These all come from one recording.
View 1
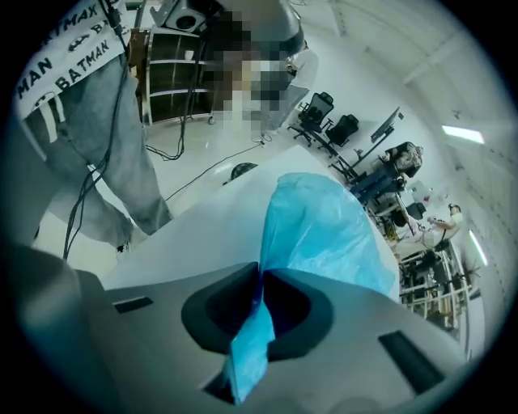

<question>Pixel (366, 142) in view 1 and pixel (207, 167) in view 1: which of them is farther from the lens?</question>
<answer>pixel (366, 142) in view 1</answer>
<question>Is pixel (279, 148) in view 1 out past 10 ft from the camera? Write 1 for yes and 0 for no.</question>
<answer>0</answer>
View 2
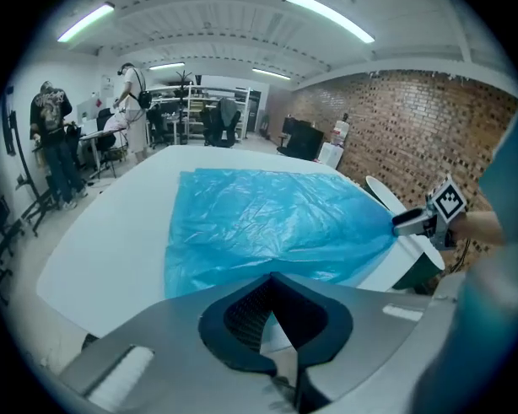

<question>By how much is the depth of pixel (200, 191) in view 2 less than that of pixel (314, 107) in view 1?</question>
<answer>5.6 ft</answer>
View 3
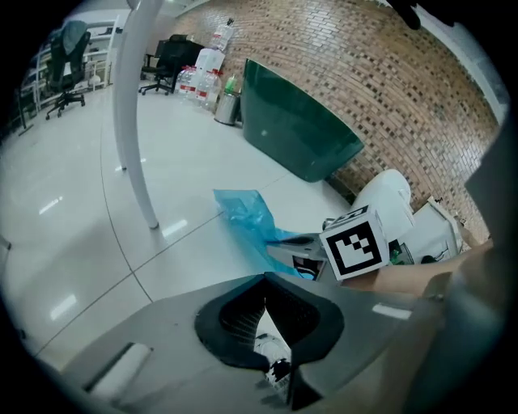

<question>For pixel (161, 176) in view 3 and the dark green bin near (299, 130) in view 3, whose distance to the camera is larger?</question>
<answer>the dark green bin near (299, 130) in view 3</answer>
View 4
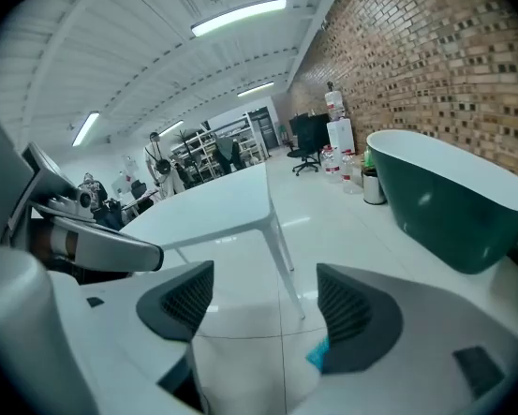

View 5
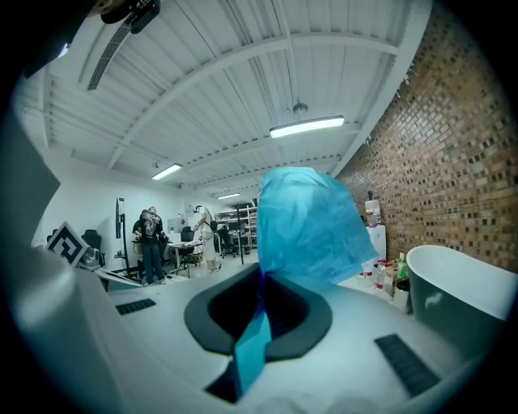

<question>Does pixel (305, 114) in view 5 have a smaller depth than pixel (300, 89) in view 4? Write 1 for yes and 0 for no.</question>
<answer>1</answer>
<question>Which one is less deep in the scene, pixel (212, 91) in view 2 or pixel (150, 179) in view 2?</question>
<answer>pixel (150, 179) in view 2</answer>
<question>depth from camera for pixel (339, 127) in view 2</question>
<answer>5.5 ft</answer>
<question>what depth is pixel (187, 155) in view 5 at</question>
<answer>8.3 ft</answer>
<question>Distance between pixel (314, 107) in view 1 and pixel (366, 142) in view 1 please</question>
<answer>5.1 ft</answer>
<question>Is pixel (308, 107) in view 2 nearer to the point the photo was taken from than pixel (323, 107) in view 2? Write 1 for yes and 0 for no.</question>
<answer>0</answer>
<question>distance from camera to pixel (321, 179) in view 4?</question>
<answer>6.7 ft</answer>
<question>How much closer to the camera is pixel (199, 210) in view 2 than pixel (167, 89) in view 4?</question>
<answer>6.8 ft</answer>
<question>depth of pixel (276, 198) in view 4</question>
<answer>6.6 ft</answer>
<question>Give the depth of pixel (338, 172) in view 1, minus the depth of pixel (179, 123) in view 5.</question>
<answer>2.2 ft</answer>
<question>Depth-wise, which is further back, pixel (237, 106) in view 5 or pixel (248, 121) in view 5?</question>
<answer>pixel (248, 121) in view 5</answer>
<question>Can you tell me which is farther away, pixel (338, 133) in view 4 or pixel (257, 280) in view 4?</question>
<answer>pixel (338, 133) in view 4</answer>
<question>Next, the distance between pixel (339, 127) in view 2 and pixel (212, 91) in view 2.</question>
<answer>13.4 ft</answer>
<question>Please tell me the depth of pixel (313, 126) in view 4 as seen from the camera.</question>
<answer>7.3 ft</answer>
